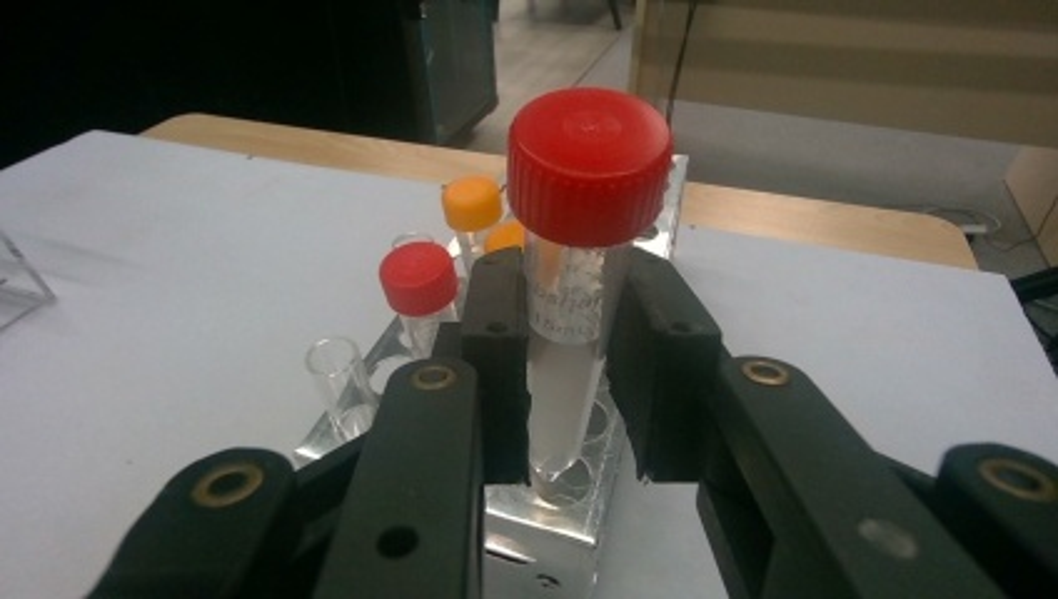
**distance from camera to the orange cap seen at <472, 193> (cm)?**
19

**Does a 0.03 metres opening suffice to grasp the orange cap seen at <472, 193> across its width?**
Yes

